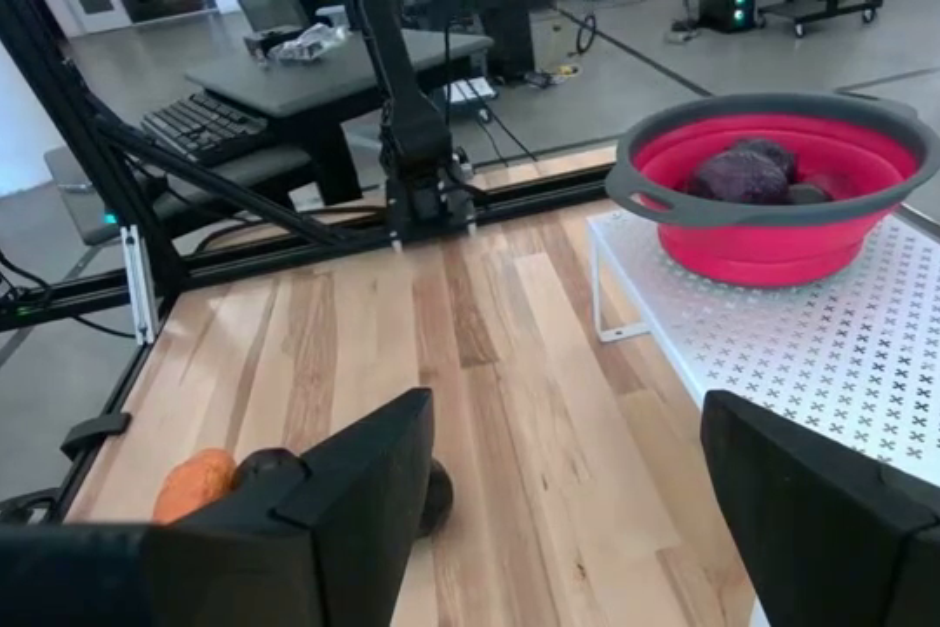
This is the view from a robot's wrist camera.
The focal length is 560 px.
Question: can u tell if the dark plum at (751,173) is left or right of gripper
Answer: From the hand's current position, the dark plum at (751,173) is to the right.

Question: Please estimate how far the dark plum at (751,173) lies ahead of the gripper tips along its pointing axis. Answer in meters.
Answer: To be level with the dark plum at (751,173), the gripper must still advance 0.258 m.

